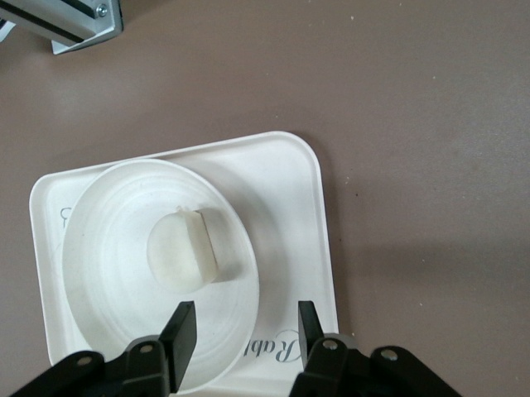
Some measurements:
Query: How wide is the bun @ (x=182, y=248), for grasping purposes? Answer in a sentence.
Result: I'd put it at 0.050 meters.
